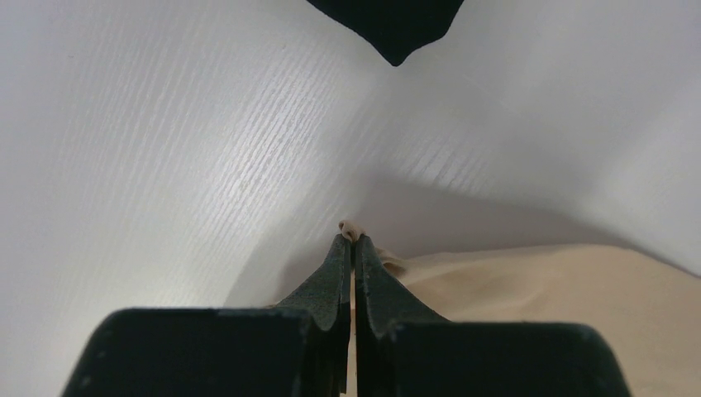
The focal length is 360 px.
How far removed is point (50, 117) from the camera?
18.3 cm

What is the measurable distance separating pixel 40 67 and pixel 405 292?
0.691ft

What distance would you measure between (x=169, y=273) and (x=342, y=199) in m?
0.115

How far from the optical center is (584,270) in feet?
0.682

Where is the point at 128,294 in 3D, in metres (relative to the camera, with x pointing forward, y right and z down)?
(0.218, -0.141, 0.057)

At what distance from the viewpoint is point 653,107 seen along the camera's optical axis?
0.608 ft

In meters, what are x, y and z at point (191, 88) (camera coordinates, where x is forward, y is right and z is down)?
(0.180, -0.084, -0.058)

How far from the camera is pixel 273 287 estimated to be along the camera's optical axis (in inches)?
8.52

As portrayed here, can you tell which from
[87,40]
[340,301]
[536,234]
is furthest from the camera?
[536,234]

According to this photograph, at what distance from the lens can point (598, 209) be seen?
0.203m

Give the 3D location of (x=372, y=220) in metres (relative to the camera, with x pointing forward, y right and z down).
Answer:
(0.203, 0.009, 0.011)

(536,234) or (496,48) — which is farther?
(536,234)

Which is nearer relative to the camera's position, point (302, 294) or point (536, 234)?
point (302, 294)

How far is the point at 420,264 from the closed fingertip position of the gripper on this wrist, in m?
0.071

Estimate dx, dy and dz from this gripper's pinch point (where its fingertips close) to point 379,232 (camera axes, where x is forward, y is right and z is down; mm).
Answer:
(56, 15, 0)

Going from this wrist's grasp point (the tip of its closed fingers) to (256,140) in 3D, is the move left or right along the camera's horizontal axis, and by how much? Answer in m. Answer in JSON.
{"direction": "left", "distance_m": 0.052}

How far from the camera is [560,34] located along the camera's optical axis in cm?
17.4

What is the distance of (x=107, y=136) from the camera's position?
18.7 cm

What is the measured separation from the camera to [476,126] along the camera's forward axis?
0.187 metres

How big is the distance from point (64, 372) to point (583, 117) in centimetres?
35.8

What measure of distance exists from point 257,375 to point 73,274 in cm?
24.6

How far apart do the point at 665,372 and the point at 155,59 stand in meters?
0.360

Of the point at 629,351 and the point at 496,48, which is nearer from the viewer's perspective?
the point at 496,48

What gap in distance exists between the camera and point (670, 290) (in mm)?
215

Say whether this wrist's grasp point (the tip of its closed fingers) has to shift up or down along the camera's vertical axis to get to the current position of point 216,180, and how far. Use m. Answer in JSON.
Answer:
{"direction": "up", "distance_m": 0.029}

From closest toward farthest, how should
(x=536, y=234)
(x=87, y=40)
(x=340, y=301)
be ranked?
1. (x=340, y=301)
2. (x=87, y=40)
3. (x=536, y=234)

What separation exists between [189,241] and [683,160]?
28.1 cm
